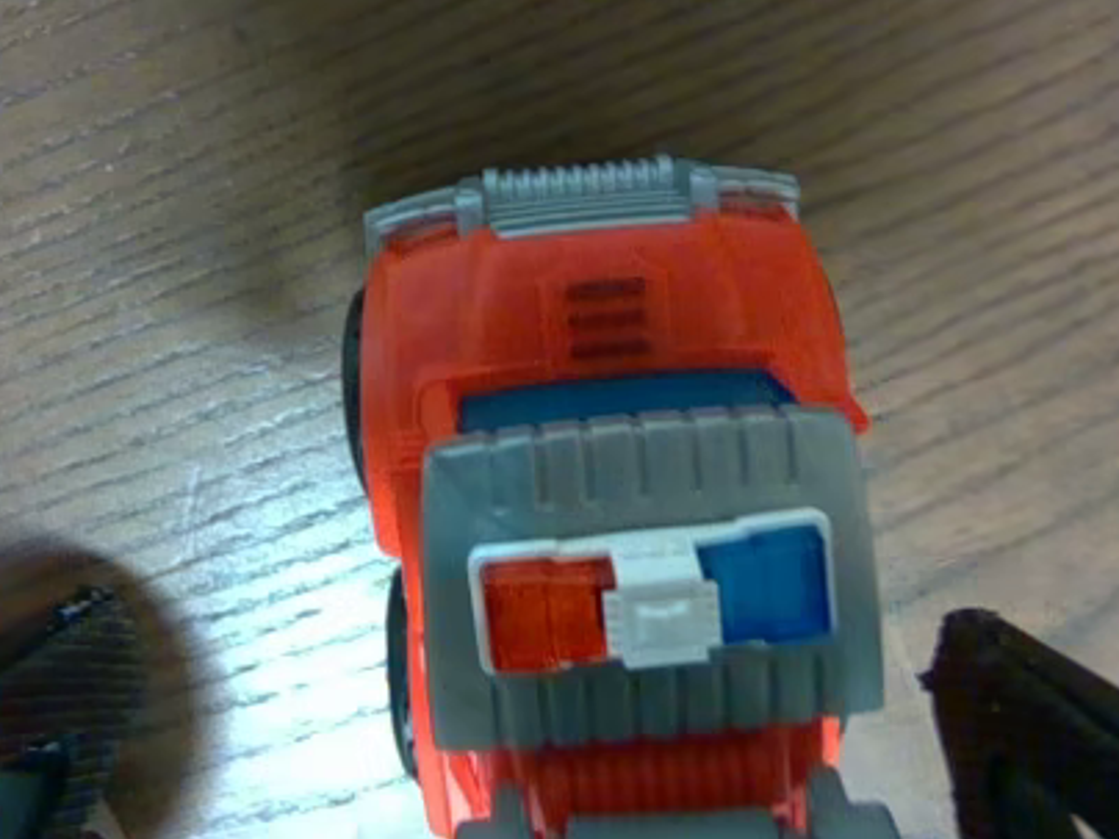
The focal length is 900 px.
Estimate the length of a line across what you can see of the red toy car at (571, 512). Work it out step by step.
True size ≈ 4.8 cm
Edge pixels: (375, 526), (862, 493)
Size in the image = √((862 - 375)² + (526 - 493)²) = 488 px
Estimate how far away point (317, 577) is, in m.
0.149
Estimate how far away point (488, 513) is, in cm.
7.5
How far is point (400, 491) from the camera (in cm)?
9.1
